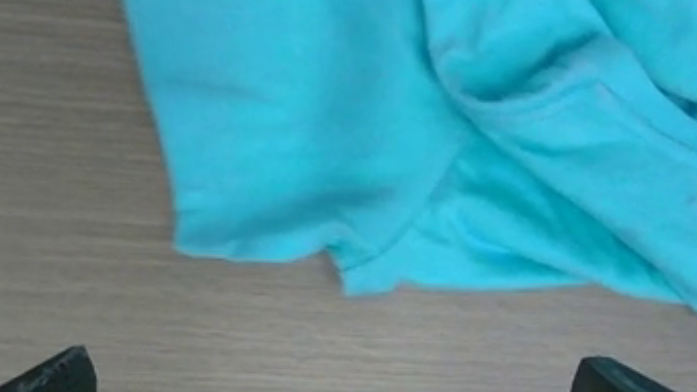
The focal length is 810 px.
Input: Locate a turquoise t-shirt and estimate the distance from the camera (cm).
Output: (562, 42), 32 centimetres
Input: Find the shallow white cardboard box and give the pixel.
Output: I can't spot any shallow white cardboard box.
